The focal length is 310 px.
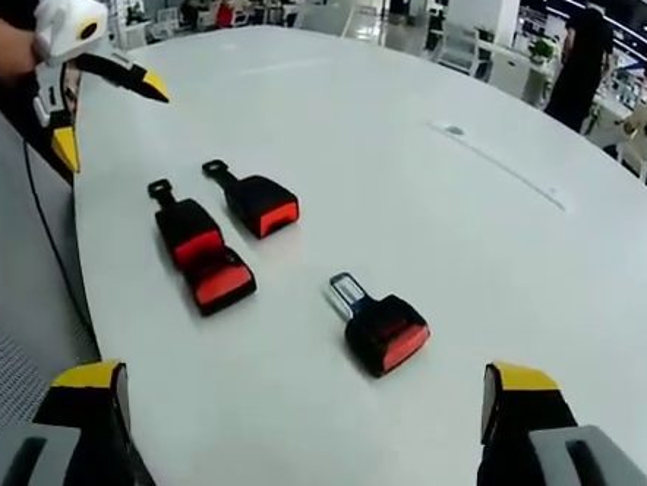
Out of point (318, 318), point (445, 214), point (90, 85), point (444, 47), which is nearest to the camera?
point (318, 318)

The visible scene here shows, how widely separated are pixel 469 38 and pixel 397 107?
3641 mm

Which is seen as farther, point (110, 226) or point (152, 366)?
point (110, 226)

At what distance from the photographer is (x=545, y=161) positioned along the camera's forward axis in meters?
0.574

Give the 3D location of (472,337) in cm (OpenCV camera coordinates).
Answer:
(13.2, 8.2, 24.3)

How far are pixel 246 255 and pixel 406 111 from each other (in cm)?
49.9

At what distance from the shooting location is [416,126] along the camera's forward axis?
21.95 inches

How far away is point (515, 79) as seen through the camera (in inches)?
114.61

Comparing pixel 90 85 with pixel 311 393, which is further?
pixel 90 85

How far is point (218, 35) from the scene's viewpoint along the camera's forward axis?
3.797 feet

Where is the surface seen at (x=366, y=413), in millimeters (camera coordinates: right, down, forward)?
(32, 118, 191)

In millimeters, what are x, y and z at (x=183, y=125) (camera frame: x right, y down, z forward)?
(-238, -205, 469)

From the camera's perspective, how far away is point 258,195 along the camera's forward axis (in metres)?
0.301

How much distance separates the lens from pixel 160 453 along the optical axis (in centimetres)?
14.8

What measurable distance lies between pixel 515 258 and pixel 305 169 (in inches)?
11.46

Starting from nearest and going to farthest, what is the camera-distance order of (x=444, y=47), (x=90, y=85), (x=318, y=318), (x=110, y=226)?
1. (x=318, y=318)
2. (x=110, y=226)
3. (x=90, y=85)
4. (x=444, y=47)

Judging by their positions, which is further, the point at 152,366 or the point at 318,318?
the point at 318,318

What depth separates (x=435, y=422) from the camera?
0.188 meters

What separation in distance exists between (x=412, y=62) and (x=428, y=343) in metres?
1.109

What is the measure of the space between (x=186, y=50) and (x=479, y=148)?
1.086 metres

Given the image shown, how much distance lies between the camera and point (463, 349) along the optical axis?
23.3cm

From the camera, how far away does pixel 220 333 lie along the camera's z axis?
22.3 centimetres

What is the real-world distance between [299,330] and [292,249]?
87 millimetres
